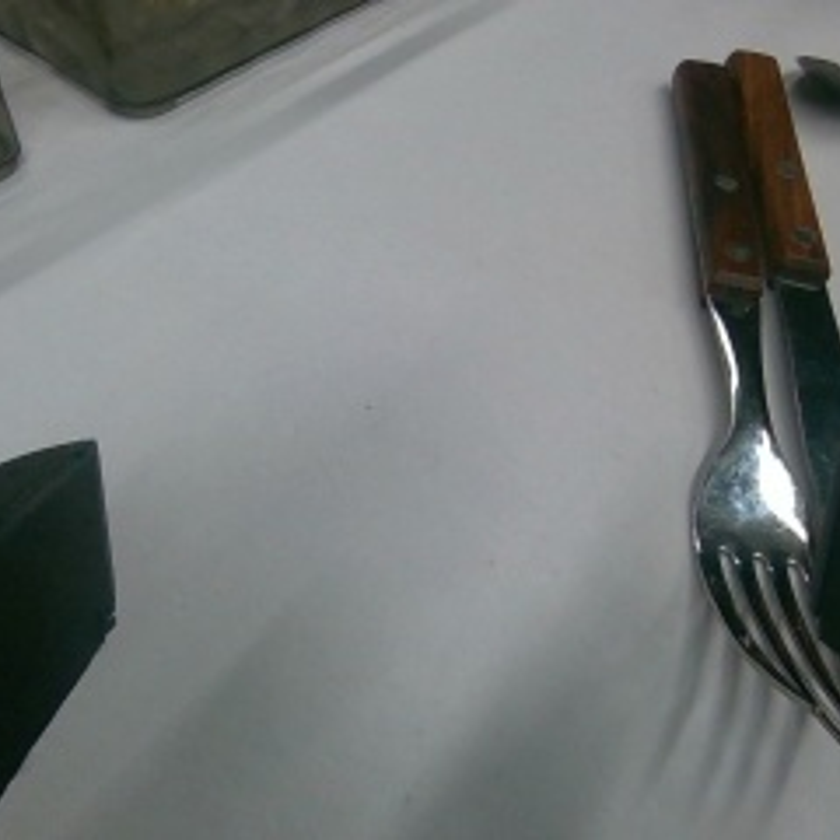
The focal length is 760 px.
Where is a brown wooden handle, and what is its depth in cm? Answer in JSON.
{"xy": [708, 113], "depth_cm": 21.4}
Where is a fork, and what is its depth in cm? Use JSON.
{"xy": [750, 533], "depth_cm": 14.3}
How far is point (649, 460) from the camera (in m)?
0.156
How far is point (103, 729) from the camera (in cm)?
11.6
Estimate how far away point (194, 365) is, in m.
0.158
